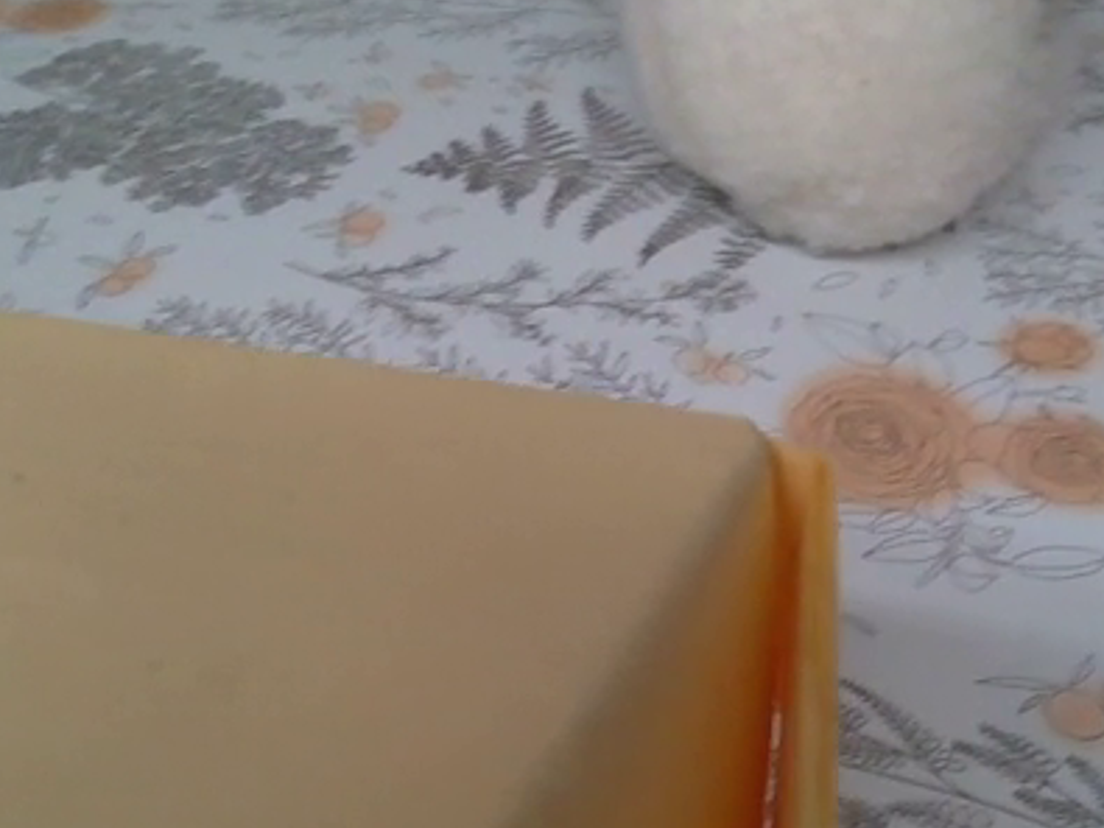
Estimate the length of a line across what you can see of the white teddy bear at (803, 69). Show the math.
Actual span ≈ 10.7 cm
Edges: (635, 69), (1066, 69)
Span in pixels = 1066 - 635 = 431 px
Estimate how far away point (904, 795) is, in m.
0.19
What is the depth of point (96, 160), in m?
0.32
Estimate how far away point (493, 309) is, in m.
0.28
